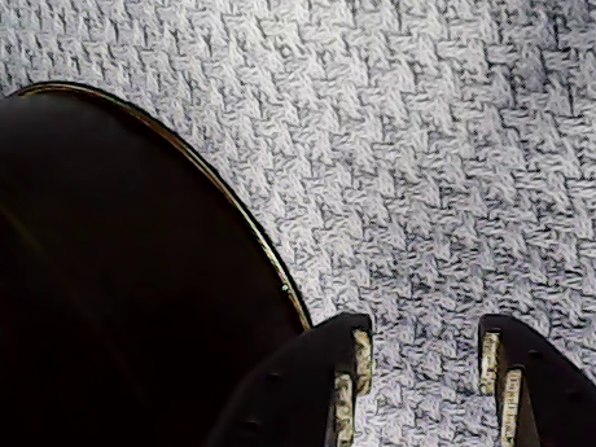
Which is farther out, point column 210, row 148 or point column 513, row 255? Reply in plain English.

Comparing how far point column 210, row 148 and point column 513, row 255 are from the camera, the farther is point column 210, row 148.

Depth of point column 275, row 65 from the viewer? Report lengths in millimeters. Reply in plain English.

The camera sees point column 275, row 65 at a depth of 138 mm.

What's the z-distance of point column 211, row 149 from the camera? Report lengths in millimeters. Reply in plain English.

From the lens, point column 211, row 149 is about 154 mm away.

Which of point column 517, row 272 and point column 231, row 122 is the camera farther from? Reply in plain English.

From the camera's viewpoint, the farther of point column 517, row 272 and point column 231, row 122 is point column 231, row 122.

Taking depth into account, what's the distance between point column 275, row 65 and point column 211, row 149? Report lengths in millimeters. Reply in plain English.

The distance from point column 275, row 65 to point column 211, row 149 is 27 mm.

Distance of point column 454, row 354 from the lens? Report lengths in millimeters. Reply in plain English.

The distance from the camera to point column 454, row 354 comes out to 141 mm.

